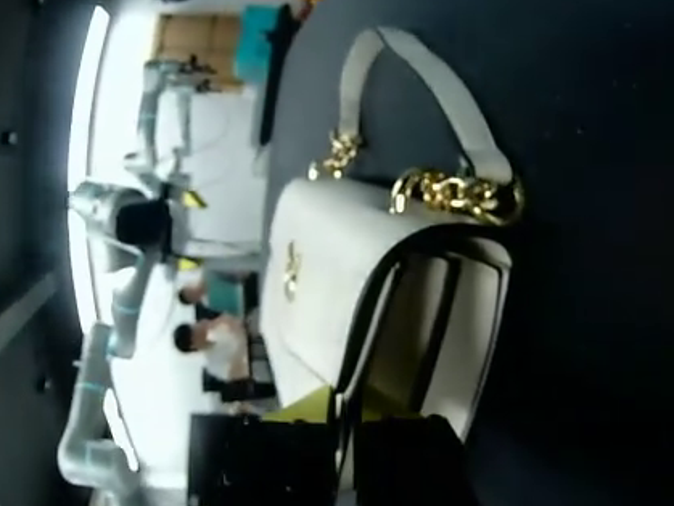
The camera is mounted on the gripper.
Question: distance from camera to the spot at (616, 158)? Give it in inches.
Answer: Its depth is about 2.6 in.

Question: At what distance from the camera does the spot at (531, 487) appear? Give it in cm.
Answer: Around 8.1 cm.

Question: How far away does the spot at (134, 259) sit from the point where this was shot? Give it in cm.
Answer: Its depth is about 66.0 cm.

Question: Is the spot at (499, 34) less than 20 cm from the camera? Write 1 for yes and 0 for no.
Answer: 1

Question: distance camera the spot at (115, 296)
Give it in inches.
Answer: Somewhere near 29.5 in.

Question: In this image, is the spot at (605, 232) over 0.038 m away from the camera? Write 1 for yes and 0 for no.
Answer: 1

